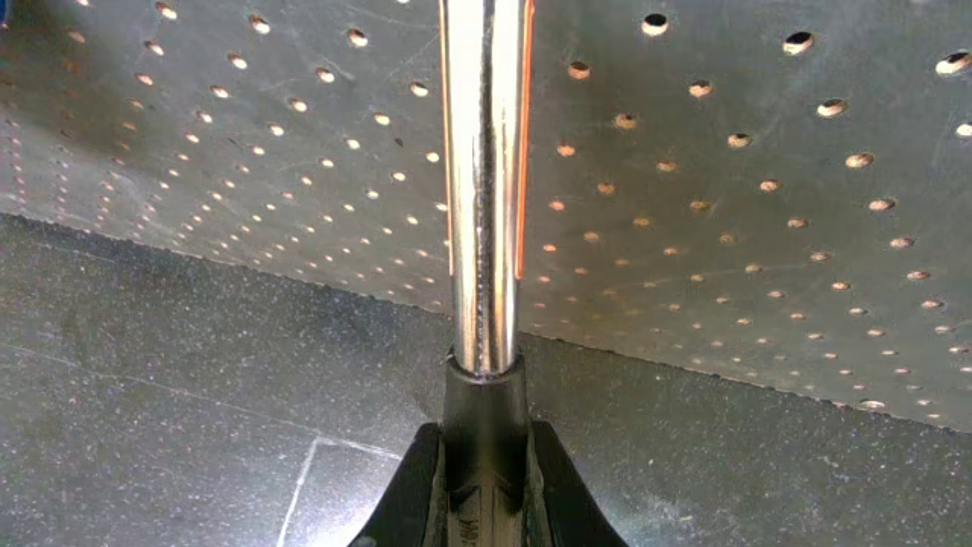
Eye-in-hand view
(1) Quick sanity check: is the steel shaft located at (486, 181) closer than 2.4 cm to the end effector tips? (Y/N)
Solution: N.
